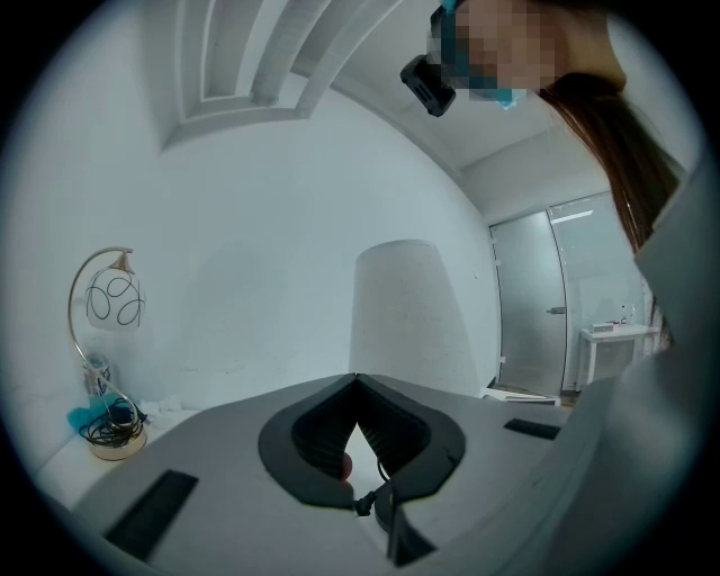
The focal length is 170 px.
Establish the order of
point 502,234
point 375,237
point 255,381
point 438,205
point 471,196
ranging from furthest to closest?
point 471,196 → point 502,234 → point 438,205 → point 375,237 → point 255,381

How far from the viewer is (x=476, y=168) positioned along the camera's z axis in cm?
216.3

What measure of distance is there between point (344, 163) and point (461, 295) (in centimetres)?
123.7

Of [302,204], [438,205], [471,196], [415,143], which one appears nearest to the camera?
[302,204]

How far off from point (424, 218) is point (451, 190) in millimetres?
872

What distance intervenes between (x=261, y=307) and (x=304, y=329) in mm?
152

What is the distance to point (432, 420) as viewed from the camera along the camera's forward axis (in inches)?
2.26

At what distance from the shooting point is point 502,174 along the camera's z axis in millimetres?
1846

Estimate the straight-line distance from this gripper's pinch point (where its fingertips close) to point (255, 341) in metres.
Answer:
0.479

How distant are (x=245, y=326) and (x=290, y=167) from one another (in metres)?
0.614

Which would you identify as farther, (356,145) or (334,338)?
(356,145)

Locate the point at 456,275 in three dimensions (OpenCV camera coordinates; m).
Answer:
(0.754, -0.101, 1.237)

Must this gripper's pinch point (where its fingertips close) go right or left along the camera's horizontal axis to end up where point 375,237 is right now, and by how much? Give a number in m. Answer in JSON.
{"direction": "right", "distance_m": 0.060}

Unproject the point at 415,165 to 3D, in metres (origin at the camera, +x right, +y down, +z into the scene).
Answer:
(0.435, -0.963, 1.141)

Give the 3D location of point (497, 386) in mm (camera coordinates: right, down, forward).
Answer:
(1914, 1378, 1795)

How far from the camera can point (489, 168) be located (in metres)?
1.987

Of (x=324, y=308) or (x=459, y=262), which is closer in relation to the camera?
(x=324, y=308)

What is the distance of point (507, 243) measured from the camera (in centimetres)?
192.8

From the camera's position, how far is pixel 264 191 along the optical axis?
506 mm

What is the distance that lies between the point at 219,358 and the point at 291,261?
0.372 m

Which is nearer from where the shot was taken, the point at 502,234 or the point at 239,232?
the point at 239,232

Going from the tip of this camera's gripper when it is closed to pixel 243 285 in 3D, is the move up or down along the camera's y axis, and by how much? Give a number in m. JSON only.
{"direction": "up", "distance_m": 0.061}

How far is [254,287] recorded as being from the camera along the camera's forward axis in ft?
1.533

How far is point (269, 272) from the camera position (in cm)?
49.7

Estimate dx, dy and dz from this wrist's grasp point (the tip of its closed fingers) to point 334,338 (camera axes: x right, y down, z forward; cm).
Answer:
(-10.0, 12.8, 48.6)

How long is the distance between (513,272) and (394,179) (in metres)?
2.151

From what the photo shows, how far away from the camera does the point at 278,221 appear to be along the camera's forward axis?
528 mm
